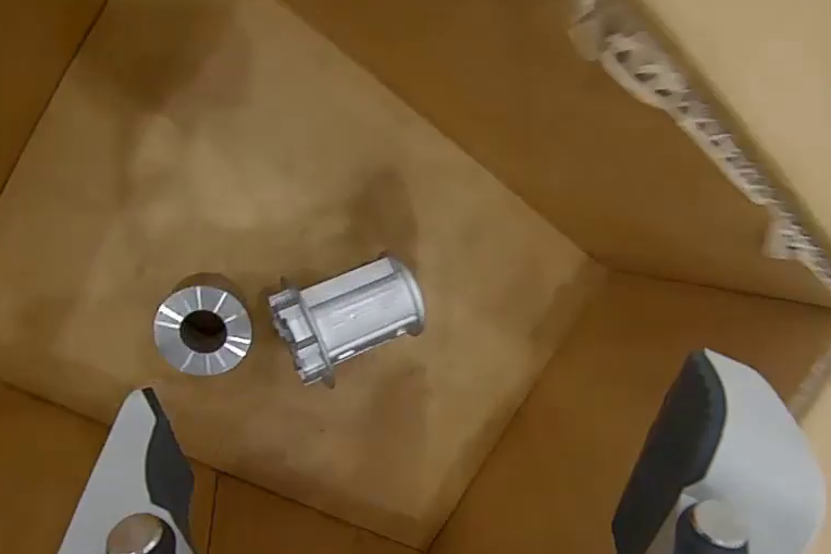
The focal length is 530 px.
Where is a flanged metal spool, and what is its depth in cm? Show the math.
Position in the image: (200, 323)
Endpoints: (173, 293), (236, 366)
Apparent span = √((236 − 173)² + (366 − 293)²) = 96 px
Real span ≈ 4.0 cm
Distance = focal length × real span / apparent span = 530 × 4.0 / 96 = 22.1 cm
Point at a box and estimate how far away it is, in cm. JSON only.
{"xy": [172, 20], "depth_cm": 23.1}
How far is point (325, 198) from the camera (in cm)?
27.3
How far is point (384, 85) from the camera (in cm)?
26.6
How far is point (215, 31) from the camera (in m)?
0.24
